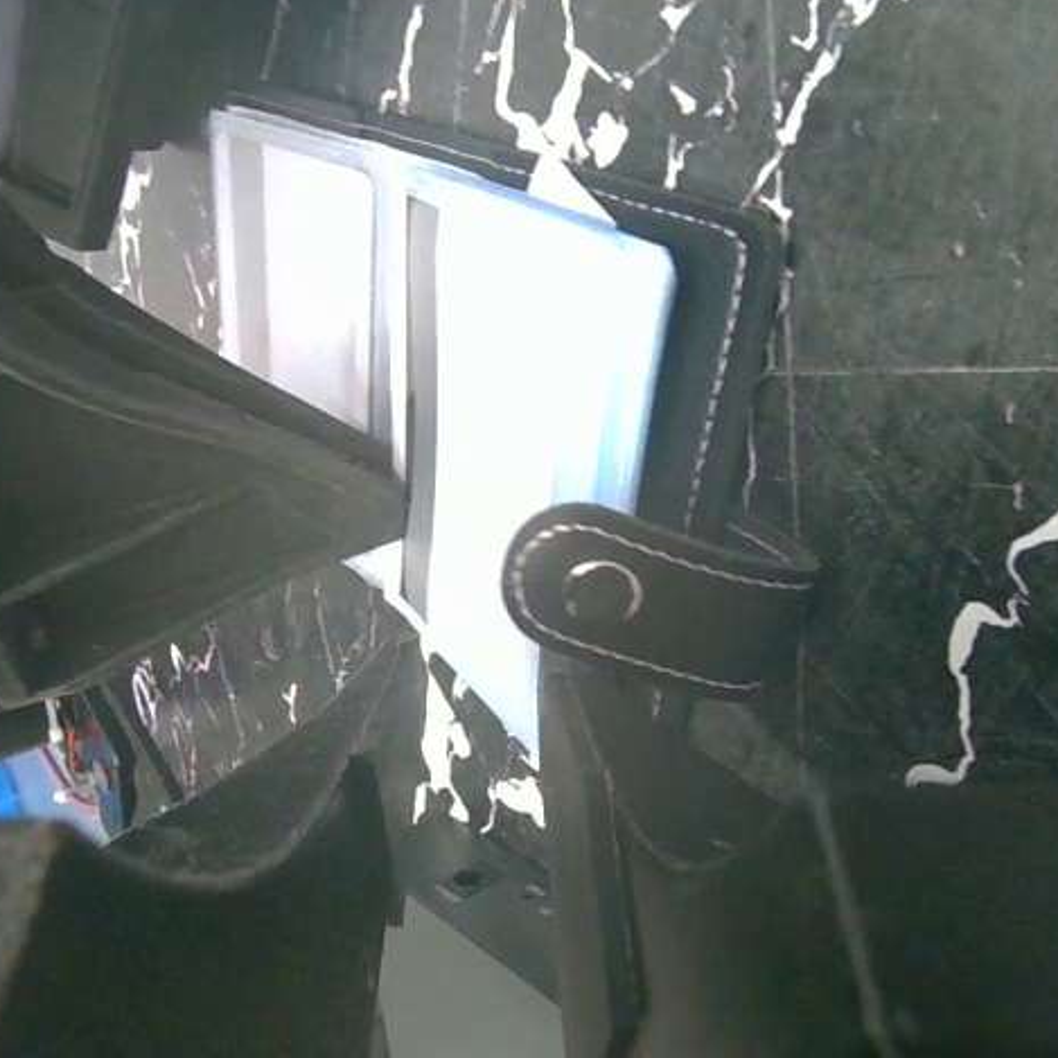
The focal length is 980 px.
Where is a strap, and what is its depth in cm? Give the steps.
Position in the image: (671, 607)
Endpoints: (511, 548), (799, 624)
Size in pixels = √((799 - 511)² + (624 - 548)²) = 298 px
Real size ≈ 3.7 cm
Distance = focal length · real size / size in pixels = 980 · 3.7 / 298 = 12.2 cm
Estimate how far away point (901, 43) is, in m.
0.108
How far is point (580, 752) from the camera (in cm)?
9.5
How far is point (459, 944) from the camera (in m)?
0.192
